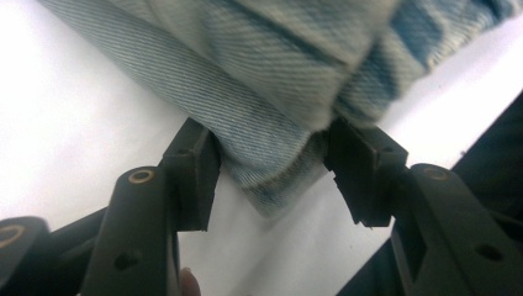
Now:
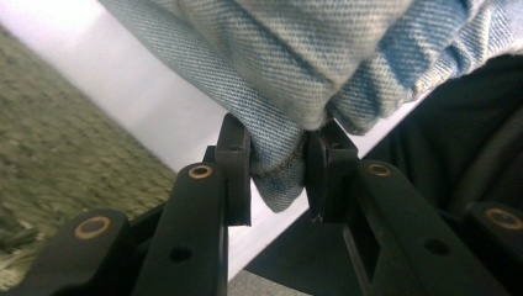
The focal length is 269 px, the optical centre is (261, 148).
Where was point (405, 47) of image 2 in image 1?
moved
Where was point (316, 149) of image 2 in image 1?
on the gripper
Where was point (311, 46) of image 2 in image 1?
moved
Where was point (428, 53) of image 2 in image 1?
moved
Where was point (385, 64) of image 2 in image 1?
moved
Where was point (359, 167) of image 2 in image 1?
on the gripper
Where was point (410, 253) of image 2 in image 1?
on the gripper
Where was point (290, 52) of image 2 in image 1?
moved
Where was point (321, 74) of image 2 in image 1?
moved
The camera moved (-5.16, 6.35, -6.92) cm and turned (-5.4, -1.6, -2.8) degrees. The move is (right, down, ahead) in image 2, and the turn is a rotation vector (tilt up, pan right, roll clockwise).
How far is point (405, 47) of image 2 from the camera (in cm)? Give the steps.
Same point in image 1: it moved, so can't triangulate
Depth ≈ 7.1 cm
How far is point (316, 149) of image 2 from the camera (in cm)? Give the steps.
Same point in image 1: it moves with the camera, so can't triangulate
Depth ≈ 9.2 cm
